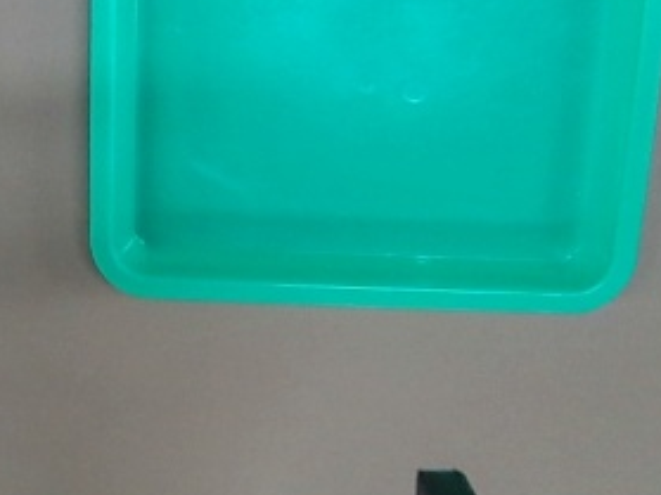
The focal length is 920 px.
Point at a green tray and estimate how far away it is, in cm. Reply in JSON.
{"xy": [377, 74], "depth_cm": 56.0}
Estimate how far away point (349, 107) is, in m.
0.565
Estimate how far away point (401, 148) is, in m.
0.569
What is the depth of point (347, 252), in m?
0.583
